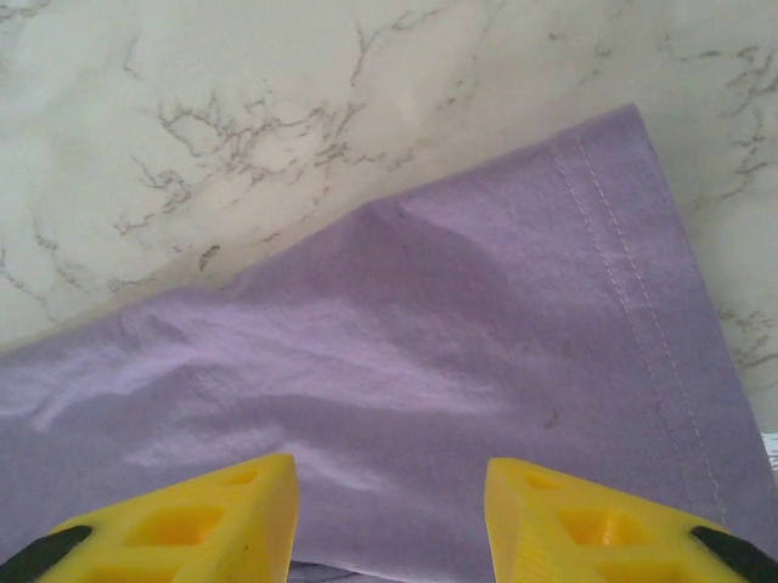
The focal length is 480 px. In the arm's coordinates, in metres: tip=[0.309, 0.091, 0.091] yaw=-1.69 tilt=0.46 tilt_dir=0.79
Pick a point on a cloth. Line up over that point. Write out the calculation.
Cloth: pixel (426, 354)
Spot straight below the gripper: (474, 370)
Error right in the image: about -0.016 m
Error up in the image: about 0.005 m
Image right, in the arm's axes = (cos(yaw), sin(yaw)) = (cos(-1.69), sin(-1.69)) = (-0.119, -0.993)
Image up, in the arm's axes = (-sin(yaw), cos(yaw)) = (0.993, -0.119)
Move = error right * image right + error up * image up = -0.016 * (-0.119, -0.993) + 0.005 * (0.993, -0.119) = (0.007, 0.015) m
New position = tip + move = (0.309, 0.091) + (0.007, 0.015) = (0.316, 0.106) m
Length of the move = sqrt(0.007^2 + 0.015^2) = 0.017 m
Already lined up (within 0.02 m)? 0.017 < 0.02, so yes
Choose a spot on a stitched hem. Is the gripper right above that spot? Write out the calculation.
Stitched hem: pixel (632, 184)
Spot straight below the gripper: (474, 370)
Error right in the image: about 0.043 m
Error up in the image: about 0.059 m
Image right, in the arm's axes = (cos(yaw), sin(yaw)) = (cos(-1.69), sin(-1.69)) = (-0.119, -0.993)
Image up, in the arm's axes = (-sin(yaw), cos(yaw)) = (0.993, -0.119)
Move = error right * image right + error up * image up = 0.043 * (-0.119, -0.993) + 0.059 * (0.993, -0.119) = (0.053, -0.050) m
New position = tip + move = (0.309, 0.091) + (0.053, -0.050) = (0.362, 0.041) m
Length of the move = sqrt(0.053^2 + (-0.050)^2) = 0.073 m
Lined up (within 0.02 m)? 0.073 >= 0.02, so no
